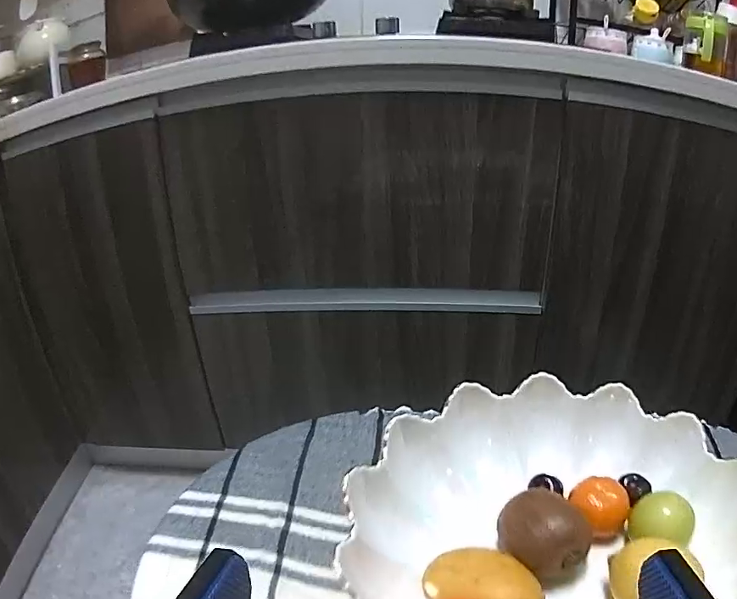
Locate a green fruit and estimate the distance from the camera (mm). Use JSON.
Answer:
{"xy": [660, 519], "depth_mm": 272}

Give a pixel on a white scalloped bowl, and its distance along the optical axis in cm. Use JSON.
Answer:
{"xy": [450, 456], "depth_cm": 36.3}

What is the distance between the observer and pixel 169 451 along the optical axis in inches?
40.43

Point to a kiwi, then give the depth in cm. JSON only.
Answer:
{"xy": [541, 531], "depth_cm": 27.5}

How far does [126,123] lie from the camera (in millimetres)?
728

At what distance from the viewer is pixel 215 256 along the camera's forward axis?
823 mm

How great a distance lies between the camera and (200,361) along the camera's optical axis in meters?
0.913

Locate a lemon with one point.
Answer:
(628, 574)

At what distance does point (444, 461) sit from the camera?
1.180 ft

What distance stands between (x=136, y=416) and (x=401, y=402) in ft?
1.808

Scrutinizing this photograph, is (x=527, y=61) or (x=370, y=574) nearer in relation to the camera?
(x=370, y=574)

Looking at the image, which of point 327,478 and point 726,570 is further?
point 327,478

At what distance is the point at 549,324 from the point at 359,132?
0.422 metres

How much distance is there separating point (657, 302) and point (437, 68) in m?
0.503

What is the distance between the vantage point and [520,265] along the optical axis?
2.549 ft

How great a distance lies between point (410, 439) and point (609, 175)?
544 mm

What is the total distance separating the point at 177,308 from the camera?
2.844ft

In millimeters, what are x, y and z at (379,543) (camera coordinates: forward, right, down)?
(294, 4, 148)

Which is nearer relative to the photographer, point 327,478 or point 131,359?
point 327,478

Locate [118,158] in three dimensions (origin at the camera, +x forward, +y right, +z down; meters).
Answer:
(0.754, -0.403, -0.243)

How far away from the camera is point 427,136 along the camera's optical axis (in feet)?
2.323

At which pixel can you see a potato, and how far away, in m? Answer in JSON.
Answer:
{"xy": [485, 586], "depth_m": 0.255}
